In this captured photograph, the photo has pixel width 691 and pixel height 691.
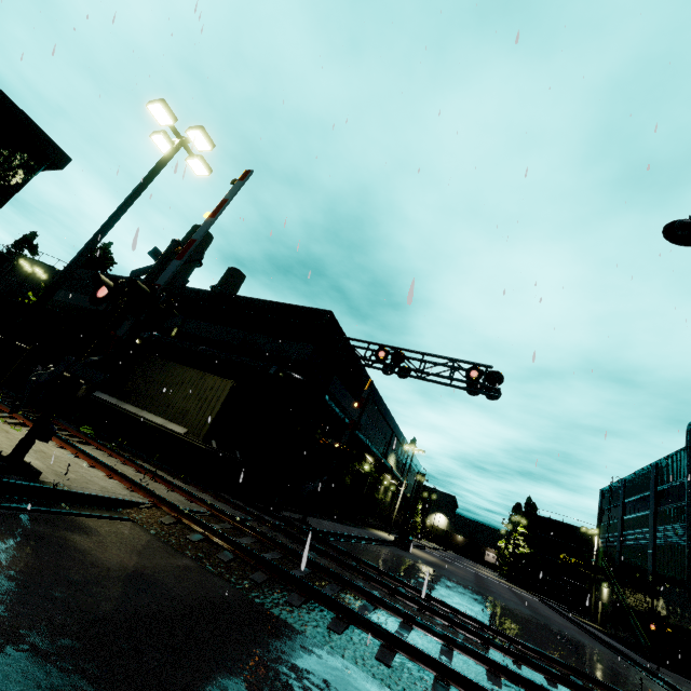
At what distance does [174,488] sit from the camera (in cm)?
1020

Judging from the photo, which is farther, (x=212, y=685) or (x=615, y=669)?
(x=615, y=669)

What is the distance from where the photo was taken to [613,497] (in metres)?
40.5

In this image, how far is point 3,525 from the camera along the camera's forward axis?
14.8ft

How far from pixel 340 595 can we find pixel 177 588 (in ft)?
12.4

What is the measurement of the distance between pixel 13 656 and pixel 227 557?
410 centimetres

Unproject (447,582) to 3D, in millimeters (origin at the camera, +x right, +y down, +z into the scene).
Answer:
(5897, 13697, 19969)

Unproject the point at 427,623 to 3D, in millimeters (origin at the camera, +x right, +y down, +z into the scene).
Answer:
(1651, 5630, 6996)

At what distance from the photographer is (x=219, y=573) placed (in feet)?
19.2

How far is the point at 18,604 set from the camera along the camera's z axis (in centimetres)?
320

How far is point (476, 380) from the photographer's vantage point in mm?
14164

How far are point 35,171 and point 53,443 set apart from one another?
1366 cm

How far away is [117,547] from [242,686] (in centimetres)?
318

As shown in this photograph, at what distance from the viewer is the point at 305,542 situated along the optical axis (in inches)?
419

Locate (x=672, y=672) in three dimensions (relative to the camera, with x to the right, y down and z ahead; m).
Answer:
(20.03, 20.03, 21.19)

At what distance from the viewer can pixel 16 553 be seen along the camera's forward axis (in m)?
4.00

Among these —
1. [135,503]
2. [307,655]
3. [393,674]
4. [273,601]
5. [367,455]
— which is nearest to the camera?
[307,655]

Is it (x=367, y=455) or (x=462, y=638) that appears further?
(x=367, y=455)

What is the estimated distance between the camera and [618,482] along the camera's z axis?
131 ft

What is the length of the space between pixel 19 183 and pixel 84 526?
1740cm

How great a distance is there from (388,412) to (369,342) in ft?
63.0

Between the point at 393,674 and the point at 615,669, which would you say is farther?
the point at 615,669

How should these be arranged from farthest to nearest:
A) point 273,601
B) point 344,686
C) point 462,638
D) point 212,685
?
point 462,638 > point 273,601 > point 344,686 > point 212,685
